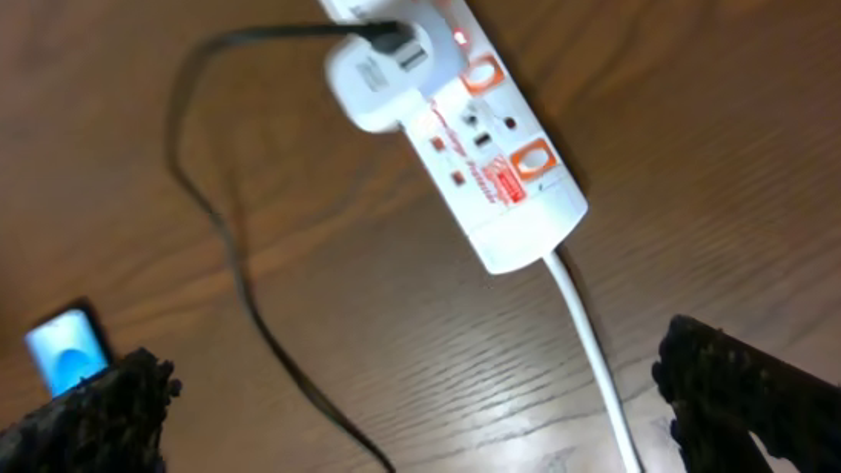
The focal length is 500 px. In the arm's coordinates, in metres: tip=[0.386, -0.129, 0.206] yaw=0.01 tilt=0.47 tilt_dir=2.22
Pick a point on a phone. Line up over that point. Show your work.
Phone: pixel (66, 343)
Where the gripper would land: (492, 238)
Gap right in the picture ~ -0.344 m
Gap up in the picture ~ -0.106 m
Picture right, in the arm's axes = (cos(yaw), sin(yaw)) = (cos(0.01), sin(0.01)) = (1.000, 0.010)
Picture up, in the arm's axes = (-sin(yaw), cos(yaw)) = (-0.010, 1.000)
Move = gap right * picture right + gap up * picture up = -0.344 * (1.000, 0.010) + (-0.106) * (-0.010, 1.000) = (-0.343, -0.109) m
Target = tip + move = (0.386, -0.129) + (-0.343, -0.109) = (0.043, -0.238) m
Length of the move = sqrt((-0.343)**2 + (-0.109)**2) = 0.360 m
Lined up before the move (within 0.02 m)? 0.360 >= 0.02, so no
